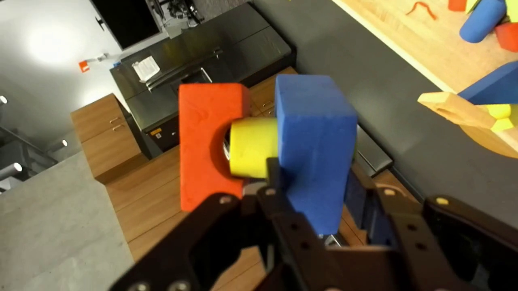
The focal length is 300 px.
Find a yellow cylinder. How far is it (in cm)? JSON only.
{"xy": [254, 146], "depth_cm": 16.5}
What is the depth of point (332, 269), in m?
0.07
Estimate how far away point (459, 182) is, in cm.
203.2
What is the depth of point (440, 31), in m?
0.56
